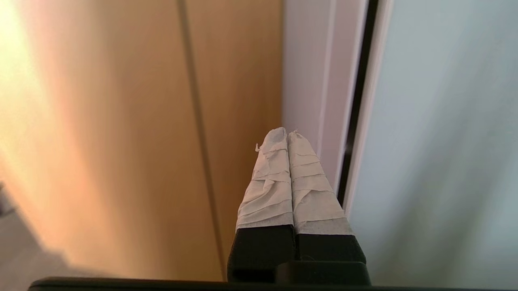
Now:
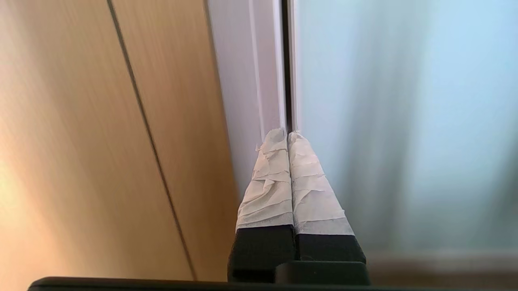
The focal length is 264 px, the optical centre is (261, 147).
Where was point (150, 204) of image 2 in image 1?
[185, 201]
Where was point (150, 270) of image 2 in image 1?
[176, 256]
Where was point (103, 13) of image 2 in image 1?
[166, 11]
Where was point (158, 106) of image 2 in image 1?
[208, 112]
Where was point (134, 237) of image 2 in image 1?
[166, 225]
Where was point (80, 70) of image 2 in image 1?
[137, 65]
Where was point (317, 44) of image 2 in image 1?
[394, 65]
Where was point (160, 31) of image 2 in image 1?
[222, 36]
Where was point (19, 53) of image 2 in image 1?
[85, 41]
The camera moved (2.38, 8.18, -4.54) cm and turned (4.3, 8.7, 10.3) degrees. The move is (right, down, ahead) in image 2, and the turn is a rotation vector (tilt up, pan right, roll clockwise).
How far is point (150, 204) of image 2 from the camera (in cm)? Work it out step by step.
Match in image 1: (185, 201)
Lens distortion: small
Without the rotation = (185, 201) rotated by (-4.3, -8.7, -10.3) degrees = (151, 243)
Disparity in y = 243 − 204 = 39 px
Pixels from centre = 243 − 147 = 96 px
Depth = (focal length × move down − pixels from centre × move ahead) ÷ disparity = (264 × 8.18 − 96 × (-4.54)) ÷ 39 = (2159.52 − (-435.84)) ÷ 39 = 2595.36 ÷ 39 = 66.5 cm
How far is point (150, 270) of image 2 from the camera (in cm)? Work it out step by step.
Match in image 1: (176, 256)
Lens distortion: small
Without the rotation = (176, 256) rotated by (-4.3, -8.7, -10.3) degrees = (151, 306)
Disparity in y = 306 − 270 = 36 px
Pixels from centre = 306 − 147 = 159 px
Depth = (focal length × move down − pixels from centre × move ahead) ÷ disparity = (264 × 8.18 − 159 × (-4.54)) ÷ 36 = (2159.52 − (-721.86)) ÷ 36 = 2881.38 ÷ 36 = 80.0 cm
